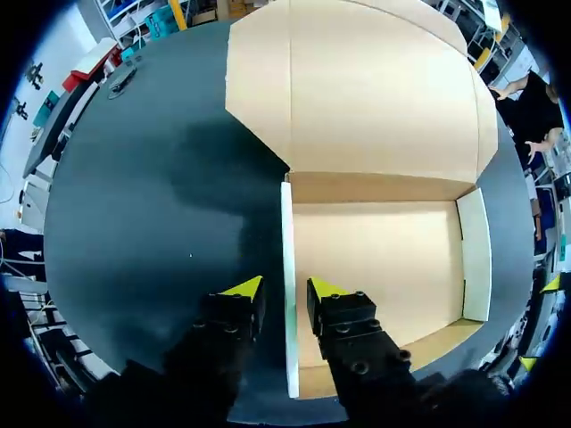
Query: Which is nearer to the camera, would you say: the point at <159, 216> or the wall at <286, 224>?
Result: The wall at <286, 224>
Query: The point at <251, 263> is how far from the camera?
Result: 5.2 inches
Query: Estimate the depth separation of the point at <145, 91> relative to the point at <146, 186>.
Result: 1.6 inches
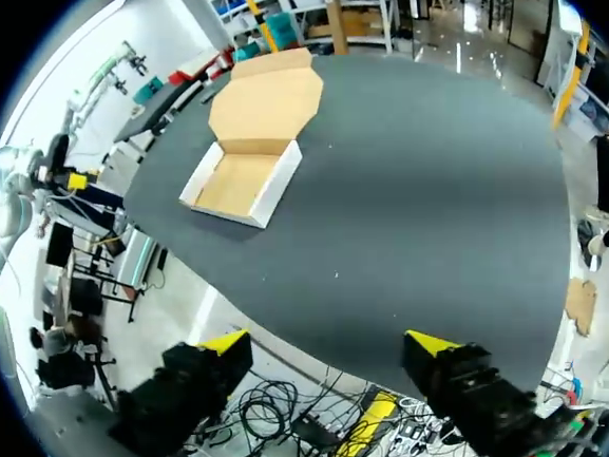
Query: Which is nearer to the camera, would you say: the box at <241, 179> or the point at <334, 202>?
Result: The point at <334, 202>
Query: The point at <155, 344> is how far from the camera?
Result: 49.4 inches
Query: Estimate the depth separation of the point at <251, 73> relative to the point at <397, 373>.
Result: 6.1 inches
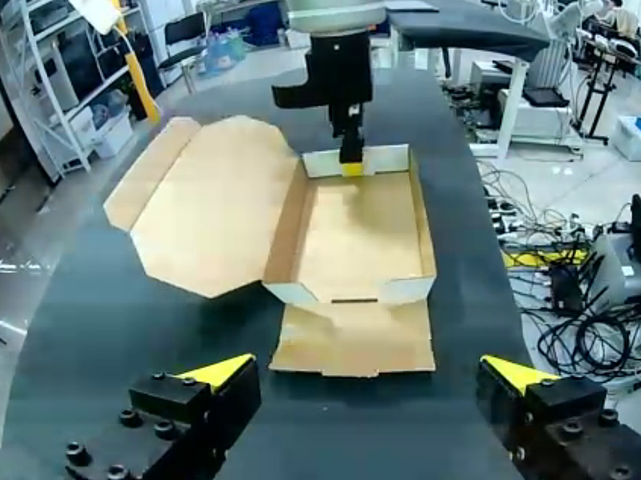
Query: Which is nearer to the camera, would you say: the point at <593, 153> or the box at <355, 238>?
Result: The box at <355, 238>
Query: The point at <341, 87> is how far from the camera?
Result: 11.5 inches
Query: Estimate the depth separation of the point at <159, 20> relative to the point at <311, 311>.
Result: 101.4 inches
